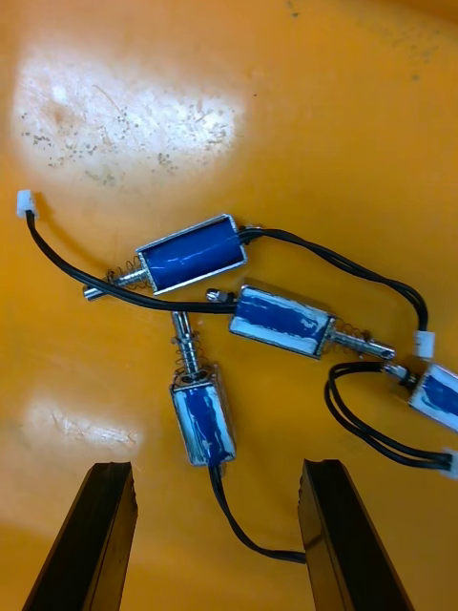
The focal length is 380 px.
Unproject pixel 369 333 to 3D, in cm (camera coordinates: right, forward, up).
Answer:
(4.9, 12.2, -1.2)

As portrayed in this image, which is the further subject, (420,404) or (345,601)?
(420,404)

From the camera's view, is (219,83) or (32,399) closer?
(219,83)

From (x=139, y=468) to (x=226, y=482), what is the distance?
0.03m

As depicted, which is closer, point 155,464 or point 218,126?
point 218,126

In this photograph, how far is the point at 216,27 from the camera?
10.7 centimetres

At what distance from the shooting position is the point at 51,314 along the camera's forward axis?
130mm

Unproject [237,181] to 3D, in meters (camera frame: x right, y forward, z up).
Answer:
(0.005, 0.116, 0.035)

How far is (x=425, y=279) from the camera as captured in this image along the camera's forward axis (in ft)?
0.39

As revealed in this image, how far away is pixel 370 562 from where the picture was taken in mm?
71

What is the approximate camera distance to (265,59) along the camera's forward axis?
4.24 inches

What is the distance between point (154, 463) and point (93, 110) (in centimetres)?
12.4

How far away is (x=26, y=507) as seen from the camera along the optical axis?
5.92 inches

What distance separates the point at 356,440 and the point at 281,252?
73 mm

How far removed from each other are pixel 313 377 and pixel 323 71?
9.5cm

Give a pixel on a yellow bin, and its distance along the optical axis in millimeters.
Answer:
(363, 115), 109 millimeters

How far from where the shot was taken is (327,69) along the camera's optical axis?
0.11m

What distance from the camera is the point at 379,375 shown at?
0.13 meters
